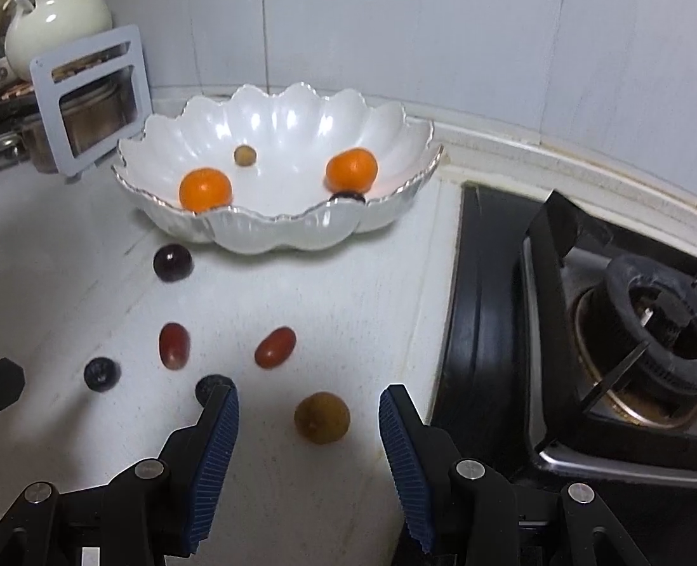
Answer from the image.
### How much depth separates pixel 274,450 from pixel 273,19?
20.6 cm

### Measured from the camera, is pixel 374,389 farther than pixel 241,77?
no

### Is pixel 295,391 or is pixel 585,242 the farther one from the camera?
pixel 585,242

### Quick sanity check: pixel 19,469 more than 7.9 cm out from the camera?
yes

